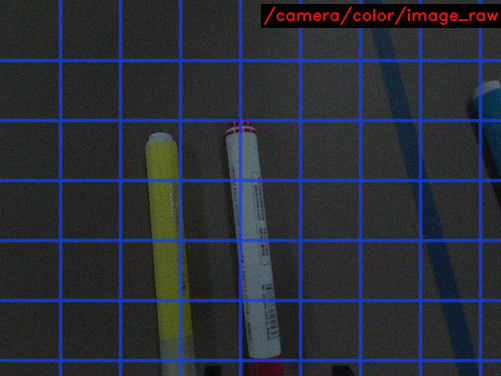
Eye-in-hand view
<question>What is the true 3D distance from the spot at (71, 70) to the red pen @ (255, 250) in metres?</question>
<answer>Best guess: 0.137 m.</answer>
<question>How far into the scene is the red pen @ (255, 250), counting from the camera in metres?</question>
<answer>The depth is 0.162 m.</answer>
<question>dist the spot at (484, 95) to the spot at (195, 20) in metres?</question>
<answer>Just about 0.156 m.</answer>
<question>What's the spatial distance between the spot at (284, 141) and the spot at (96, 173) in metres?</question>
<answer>My estimate is 0.096 m.</answer>
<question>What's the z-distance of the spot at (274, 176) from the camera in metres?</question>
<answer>It's roughly 0.183 m from the lens.</answer>
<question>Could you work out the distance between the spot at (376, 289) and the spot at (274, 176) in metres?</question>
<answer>Best guess: 0.073 m.</answer>
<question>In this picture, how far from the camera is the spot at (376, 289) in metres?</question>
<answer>It's about 0.173 m away.</answer>
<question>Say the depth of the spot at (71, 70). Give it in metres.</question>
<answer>The spot at (71, 70) sits about 0.193 m away.</answer>
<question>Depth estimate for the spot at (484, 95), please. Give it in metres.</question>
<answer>The camera is 0.183 m from the spot at (484, 95).</answer>
